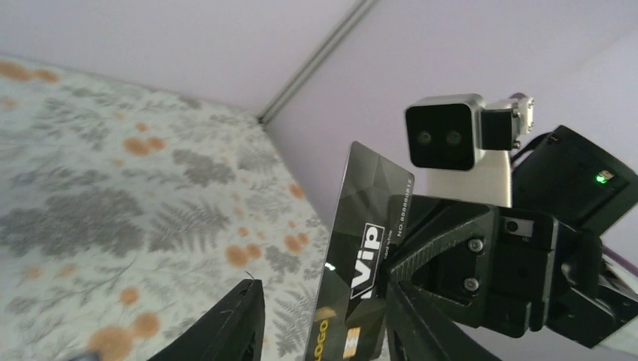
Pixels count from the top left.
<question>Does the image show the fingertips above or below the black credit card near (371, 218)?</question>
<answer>below</answer>
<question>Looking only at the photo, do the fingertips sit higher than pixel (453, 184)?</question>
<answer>no</answer>
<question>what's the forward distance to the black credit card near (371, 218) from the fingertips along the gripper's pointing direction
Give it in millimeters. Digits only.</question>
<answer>41</answer>
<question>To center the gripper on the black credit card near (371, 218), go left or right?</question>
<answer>right</answer>
